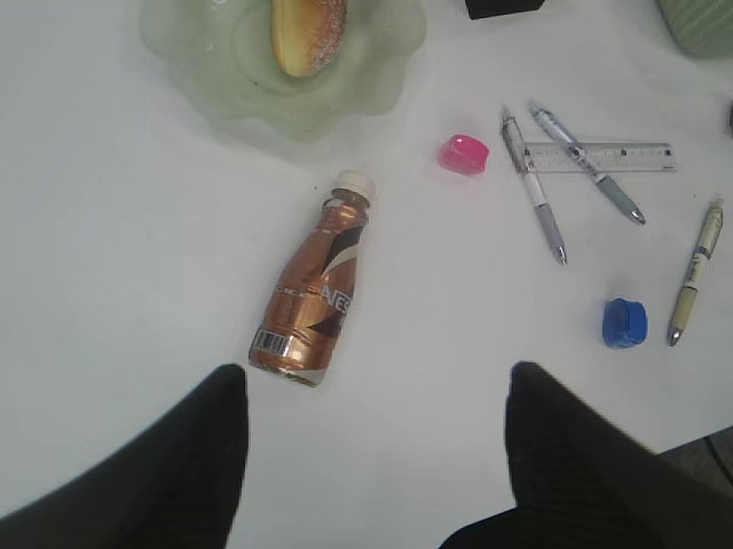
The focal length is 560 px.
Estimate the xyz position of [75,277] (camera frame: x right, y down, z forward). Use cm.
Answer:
(-22.4, 1.6, 43.4)

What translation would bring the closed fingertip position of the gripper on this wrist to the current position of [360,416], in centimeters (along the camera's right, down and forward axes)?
(-0.8, 9.6, 32.5)

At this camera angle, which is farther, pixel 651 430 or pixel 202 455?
pixel 651 430

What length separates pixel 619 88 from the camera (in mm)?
538

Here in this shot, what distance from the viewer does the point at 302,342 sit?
0.393 m

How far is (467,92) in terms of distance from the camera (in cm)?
51.5

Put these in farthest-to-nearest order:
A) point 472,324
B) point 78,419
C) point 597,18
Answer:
point 597,18
point 472,324
point 78,419

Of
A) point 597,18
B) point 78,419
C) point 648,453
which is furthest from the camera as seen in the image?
point 597,18

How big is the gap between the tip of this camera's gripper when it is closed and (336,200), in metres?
0.322

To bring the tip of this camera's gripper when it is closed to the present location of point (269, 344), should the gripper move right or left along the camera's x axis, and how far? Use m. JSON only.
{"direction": "left", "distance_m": 0.071}

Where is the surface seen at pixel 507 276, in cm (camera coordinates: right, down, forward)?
(12.1, 1.8, 48.7)

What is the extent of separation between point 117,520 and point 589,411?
72mm

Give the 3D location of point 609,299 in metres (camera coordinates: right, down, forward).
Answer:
(0.212, 0.038, 0.496)

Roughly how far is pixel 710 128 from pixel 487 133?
0.734ft

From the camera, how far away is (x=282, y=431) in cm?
43.5

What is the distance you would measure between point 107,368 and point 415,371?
236mm

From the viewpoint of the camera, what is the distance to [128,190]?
0.453m

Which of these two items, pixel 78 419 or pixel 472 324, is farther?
pixel 472 324

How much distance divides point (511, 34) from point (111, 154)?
37.2 cm

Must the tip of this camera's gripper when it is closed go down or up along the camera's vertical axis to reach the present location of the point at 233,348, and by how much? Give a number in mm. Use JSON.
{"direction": "down", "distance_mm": 41}

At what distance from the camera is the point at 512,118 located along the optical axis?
0.505 m

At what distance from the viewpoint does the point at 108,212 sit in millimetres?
448

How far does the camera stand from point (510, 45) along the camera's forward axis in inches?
20.89

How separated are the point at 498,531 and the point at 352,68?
40.1cm

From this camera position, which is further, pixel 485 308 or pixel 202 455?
pixel 485 308

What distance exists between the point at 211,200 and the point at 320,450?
0.217m

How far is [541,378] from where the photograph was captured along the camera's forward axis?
0.357 ft
